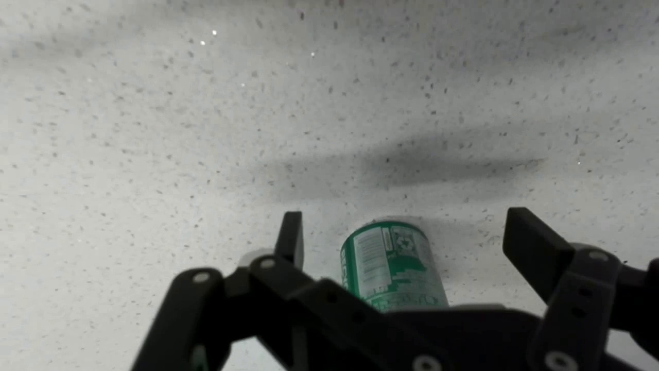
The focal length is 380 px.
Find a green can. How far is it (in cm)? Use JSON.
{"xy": [392, 262], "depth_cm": 19.9}
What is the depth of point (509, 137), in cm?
19.6
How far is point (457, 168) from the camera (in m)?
0.207
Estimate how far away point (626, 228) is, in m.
0.244
